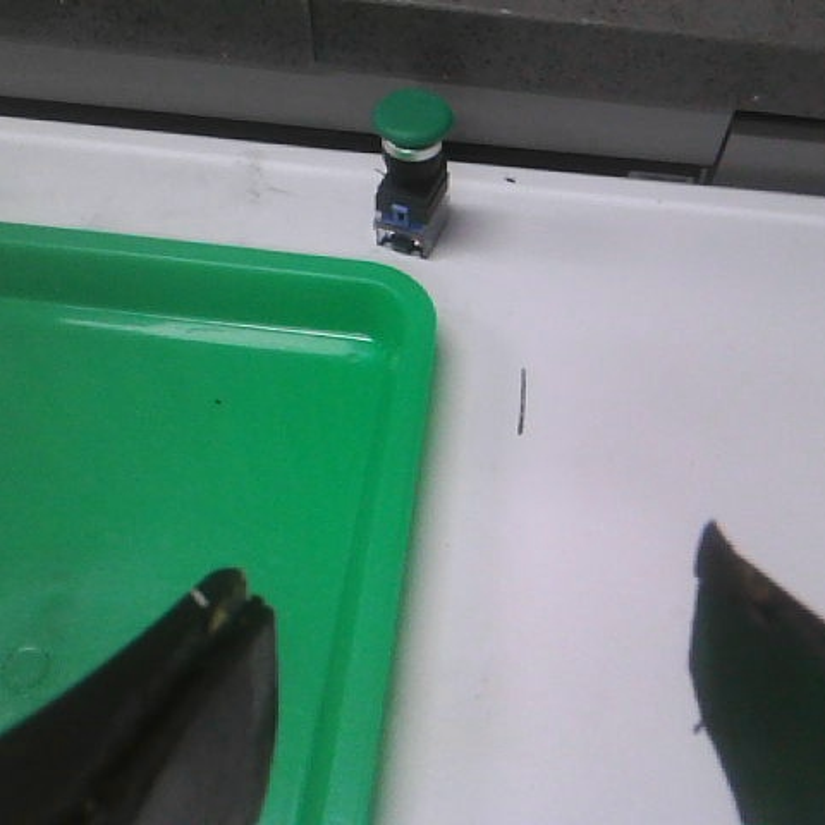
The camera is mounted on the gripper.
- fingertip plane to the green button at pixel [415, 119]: 316 mm.
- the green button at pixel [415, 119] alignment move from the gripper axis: Left by 26 mm, up by 51 mm.
